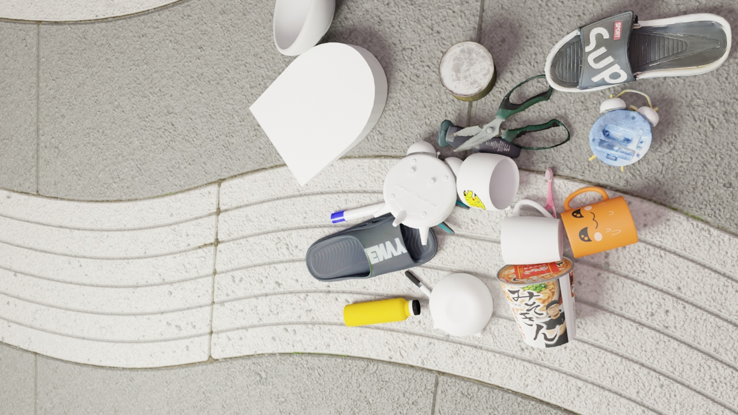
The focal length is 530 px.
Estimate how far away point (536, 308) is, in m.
0.816
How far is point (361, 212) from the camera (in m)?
0.991
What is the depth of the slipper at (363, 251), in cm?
97.8
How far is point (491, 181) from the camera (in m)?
0.855
